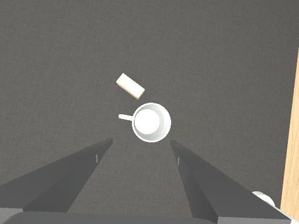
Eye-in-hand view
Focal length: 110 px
At what distance from the camera does the block at pixel 130,86 appear (centimetres)? A rough figure will do.
Answer: 32 cm
What depth does the camera see the point at 270,89 at (centimetres)? A rough figure will do.
Answer: 39 cm
Estimate the distance between the camera and the point at 116,72. Answer in centimetres. A rough figure will do.
Answer: 34 cm
Does the point at 250,43 lie beyond 18 cm of the camera? (Y/N)
Answer: Y
Would the point at 122,80 be more than 50 cm from the camera in this shot? (Y/N)
Answer: N
